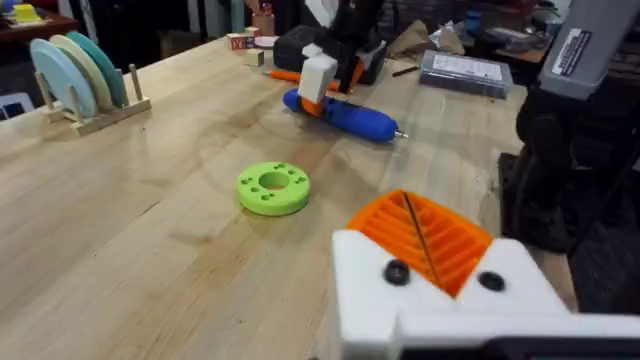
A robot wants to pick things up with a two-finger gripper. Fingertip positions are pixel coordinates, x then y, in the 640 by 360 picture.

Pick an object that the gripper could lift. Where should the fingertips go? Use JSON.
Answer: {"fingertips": [[235, 182], [277, 221]]}

